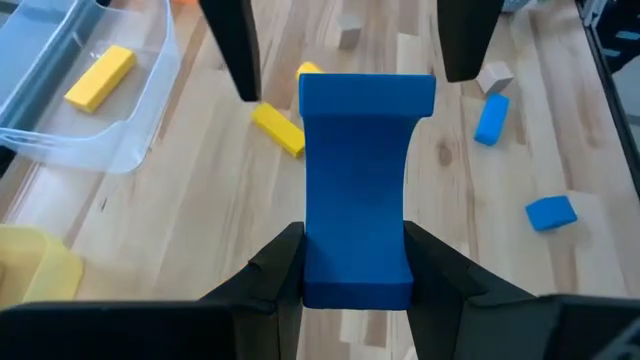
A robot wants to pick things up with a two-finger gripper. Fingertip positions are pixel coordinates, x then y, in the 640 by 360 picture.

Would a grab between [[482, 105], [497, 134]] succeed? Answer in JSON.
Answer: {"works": false, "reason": "too_narrow"}

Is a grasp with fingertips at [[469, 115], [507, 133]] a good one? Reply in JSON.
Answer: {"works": true}

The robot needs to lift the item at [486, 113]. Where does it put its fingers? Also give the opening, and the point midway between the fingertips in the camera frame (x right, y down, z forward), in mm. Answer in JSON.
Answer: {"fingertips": [[473, 112], [507, 128]], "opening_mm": 48, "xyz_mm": [222, -83, 426]}

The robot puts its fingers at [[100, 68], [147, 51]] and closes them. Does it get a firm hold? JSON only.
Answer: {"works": false, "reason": "finger_hits_object"}

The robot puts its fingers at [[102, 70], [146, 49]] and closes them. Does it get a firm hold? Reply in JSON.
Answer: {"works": false, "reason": "finger_hits_object"}

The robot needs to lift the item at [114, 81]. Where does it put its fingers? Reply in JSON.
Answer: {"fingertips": [[102, 47], [129, 96]]}

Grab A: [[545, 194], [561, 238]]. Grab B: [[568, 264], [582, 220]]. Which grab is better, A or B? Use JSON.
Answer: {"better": "A", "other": "misses"}

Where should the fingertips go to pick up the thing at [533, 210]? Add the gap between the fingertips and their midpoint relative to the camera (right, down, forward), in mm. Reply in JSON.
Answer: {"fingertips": [[539, 240], [546, 191]], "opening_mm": 66, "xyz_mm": [255, 37, 370]}

